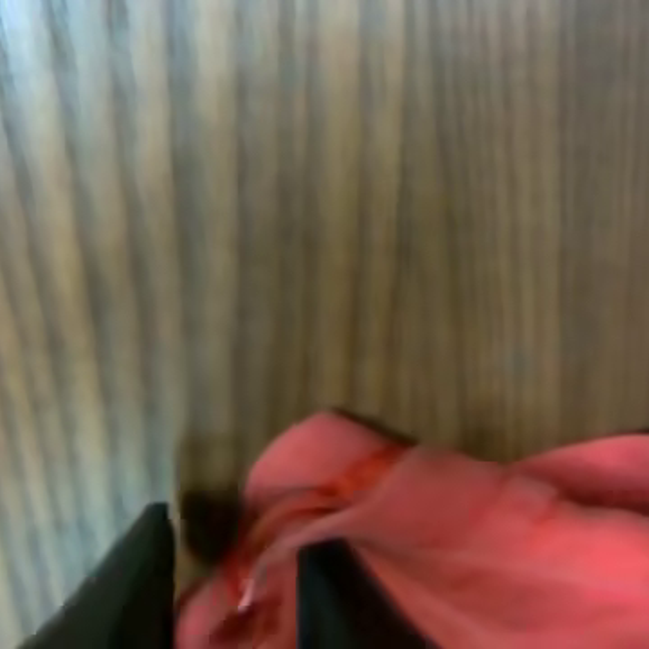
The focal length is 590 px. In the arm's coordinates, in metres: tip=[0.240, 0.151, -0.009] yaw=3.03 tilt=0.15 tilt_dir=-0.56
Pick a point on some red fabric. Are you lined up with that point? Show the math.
Red fabric: pixel (612, 543)
Where the gripper would land: (236, 519)
Error right in the image ≈ 0.056 m
Error up in the image ≈ 0.007 m (measured parallel to the ground, though from here the point appears below the landing spot)
Image right, in the arm's axes = (cos(yaw), sin(yaw)) = (cos(3.03), sin(3.03)) = (-0.994, 0.111)
Image up, in the arm's axes = (-sin(yaw), cos(yaw)) = (-0.111, -0.994)
Move = error right × image right + error up × image up = 0.056 × (-0.994, 0.111) + 0.007 × (-0.111, -0.994) = (-0.056, -0.001) m
Target = tip + move = (0.240, 0.151) + (-0.056, -0.001) = (0.184, 0.150) m
Distance to move = √((-0.056)² + (-0.001)²) = 0.056 m
Lined up (within 0.02 m)? 0.056 ≥ 0.02, so no
